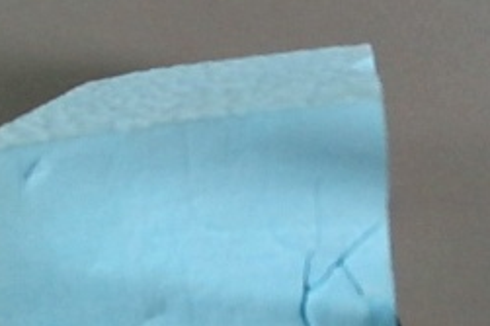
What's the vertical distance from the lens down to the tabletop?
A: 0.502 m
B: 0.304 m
B
